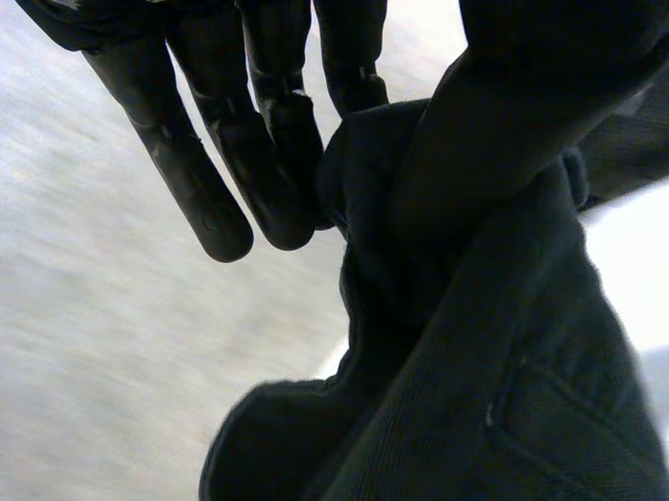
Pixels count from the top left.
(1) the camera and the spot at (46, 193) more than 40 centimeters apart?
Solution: Yes
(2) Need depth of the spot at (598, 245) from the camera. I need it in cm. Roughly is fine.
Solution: The camera is 51 centimeters from the spot at (598, 245).
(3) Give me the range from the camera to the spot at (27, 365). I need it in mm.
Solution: The spot at (27, 365) sits about 522 millimeters away.
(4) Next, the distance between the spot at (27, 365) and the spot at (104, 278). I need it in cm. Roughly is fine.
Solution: I'd say 15 centimeters.
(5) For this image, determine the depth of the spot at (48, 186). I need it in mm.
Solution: Its depth is about 618 millimeters.
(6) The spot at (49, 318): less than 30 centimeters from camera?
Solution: No
